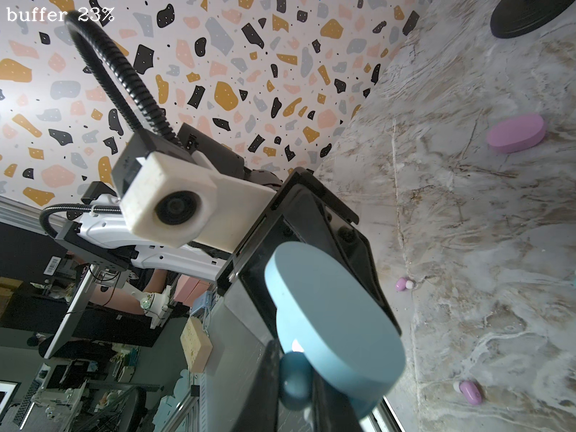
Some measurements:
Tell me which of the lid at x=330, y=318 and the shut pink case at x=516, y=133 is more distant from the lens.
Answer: the shut pink case
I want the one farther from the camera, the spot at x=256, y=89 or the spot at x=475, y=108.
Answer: the spot at x=256, y=89
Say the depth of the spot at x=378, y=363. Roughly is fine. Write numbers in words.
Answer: seven centimetres
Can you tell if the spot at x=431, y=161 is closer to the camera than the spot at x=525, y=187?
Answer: nope
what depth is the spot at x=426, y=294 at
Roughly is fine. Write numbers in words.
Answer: thirty-five centimetres
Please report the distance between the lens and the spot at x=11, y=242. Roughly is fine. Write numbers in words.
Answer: sixty-six centimetres
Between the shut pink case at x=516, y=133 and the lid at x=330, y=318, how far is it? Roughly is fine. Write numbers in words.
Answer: forty-one centimetres
